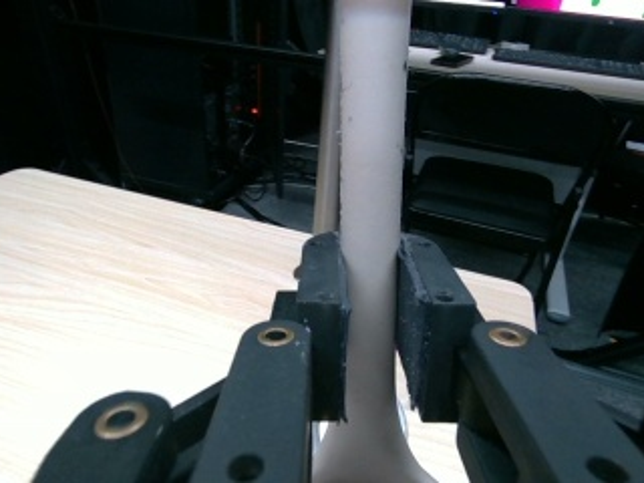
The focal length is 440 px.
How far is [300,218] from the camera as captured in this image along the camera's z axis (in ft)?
5.88

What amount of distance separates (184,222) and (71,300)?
0.18 meters

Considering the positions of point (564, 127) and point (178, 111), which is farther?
point (178, 111)

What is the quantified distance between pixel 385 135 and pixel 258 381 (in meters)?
0.05

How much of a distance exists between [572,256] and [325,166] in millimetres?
1810

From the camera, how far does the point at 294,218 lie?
1.79 metres

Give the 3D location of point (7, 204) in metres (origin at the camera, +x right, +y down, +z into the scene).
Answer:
(-0.440, -0.052, 0.614)

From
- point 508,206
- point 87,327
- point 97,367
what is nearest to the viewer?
point 97,367

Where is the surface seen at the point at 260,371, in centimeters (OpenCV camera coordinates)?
(-0.9, 1.9, 6.3)

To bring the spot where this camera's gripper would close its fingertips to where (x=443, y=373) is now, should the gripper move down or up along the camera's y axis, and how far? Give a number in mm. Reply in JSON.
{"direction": "down", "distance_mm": 17}

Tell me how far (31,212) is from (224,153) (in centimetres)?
126.4

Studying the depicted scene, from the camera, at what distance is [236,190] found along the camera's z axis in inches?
73.47

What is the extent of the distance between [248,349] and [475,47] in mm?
1483

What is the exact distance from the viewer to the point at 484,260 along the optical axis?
5.356ft

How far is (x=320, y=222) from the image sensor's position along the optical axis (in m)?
0.24

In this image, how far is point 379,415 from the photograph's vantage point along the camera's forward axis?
0.09 metres

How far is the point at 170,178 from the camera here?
5.503 feet

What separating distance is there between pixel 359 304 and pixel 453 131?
3.437ft

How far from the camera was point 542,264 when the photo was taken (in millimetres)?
1575

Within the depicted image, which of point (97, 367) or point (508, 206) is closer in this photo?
point (97, 367)

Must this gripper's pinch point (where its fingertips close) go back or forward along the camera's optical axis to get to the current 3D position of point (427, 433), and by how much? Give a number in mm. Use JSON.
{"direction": "forward", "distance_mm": 235}

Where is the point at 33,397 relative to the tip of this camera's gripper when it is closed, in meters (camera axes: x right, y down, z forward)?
(-0.244, 0.120, 0.243)

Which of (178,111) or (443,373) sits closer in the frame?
(443,373)

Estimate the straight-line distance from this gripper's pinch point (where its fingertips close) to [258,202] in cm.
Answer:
177.3

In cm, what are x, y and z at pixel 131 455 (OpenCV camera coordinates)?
(-2.2, 2.5, 5.1)

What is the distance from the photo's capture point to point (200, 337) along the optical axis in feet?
1.39

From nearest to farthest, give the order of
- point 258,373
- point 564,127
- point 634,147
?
point 258,373
point 564,127
point 634,147
